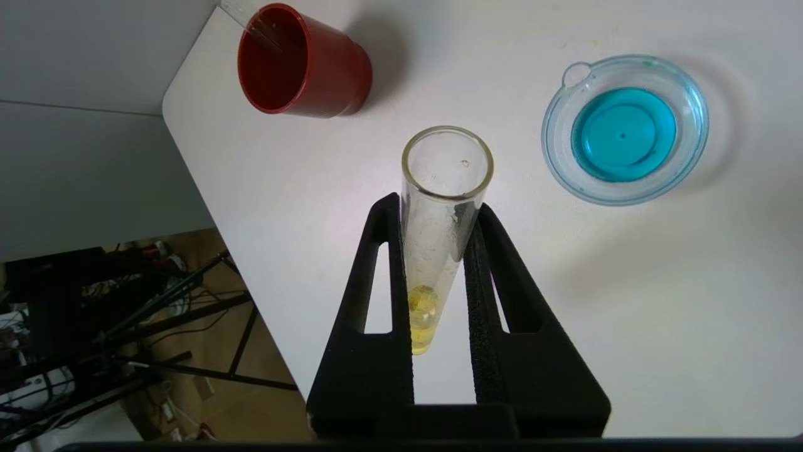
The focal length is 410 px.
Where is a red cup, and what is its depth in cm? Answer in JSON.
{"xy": [308, 79], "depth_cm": 29.8}
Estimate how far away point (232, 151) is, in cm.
49.2
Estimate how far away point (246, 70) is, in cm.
33.7
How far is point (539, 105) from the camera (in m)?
0.30
